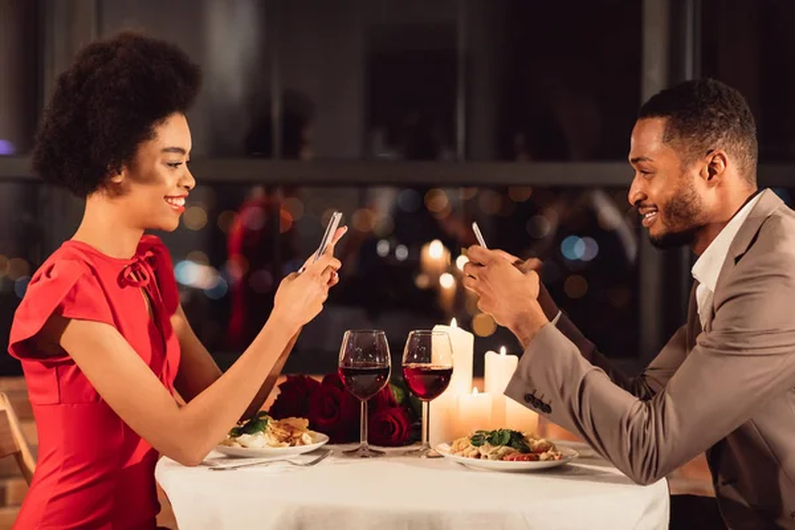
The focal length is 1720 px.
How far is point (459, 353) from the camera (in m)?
3.126
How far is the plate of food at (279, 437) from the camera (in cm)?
297.5
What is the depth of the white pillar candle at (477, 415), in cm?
307.8
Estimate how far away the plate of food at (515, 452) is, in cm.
290.9
